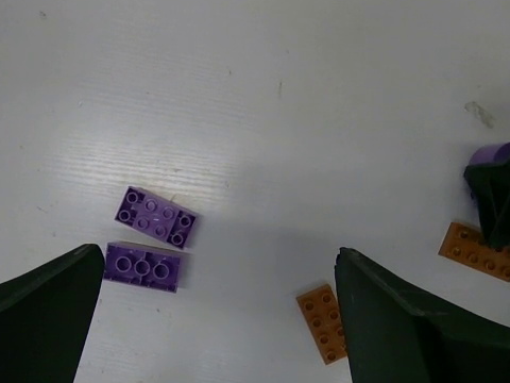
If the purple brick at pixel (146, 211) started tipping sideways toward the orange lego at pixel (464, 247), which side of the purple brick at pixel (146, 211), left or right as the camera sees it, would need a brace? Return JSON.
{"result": "right"}

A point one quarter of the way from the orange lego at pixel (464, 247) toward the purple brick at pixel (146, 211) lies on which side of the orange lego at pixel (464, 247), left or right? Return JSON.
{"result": "left"}

